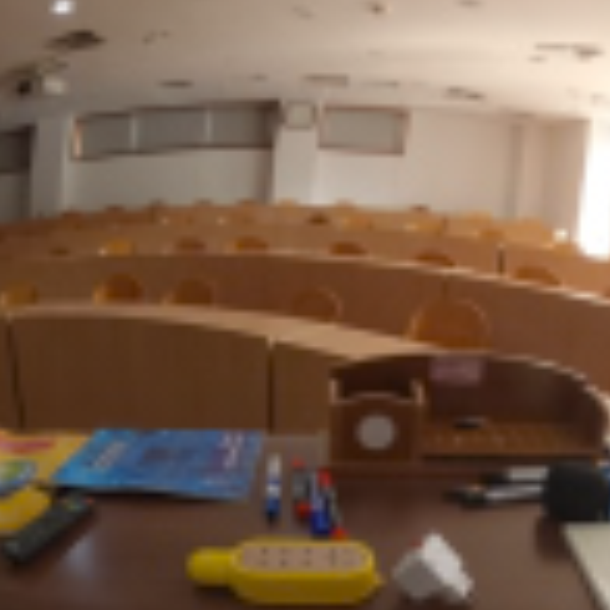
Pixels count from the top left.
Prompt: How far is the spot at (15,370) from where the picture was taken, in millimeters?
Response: 2777mm

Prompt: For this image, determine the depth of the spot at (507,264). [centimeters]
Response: 374.9cm

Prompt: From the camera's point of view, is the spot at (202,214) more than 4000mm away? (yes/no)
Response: yes

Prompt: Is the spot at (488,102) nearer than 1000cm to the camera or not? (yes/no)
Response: yes

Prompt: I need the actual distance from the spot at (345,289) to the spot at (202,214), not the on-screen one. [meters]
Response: 3.168m

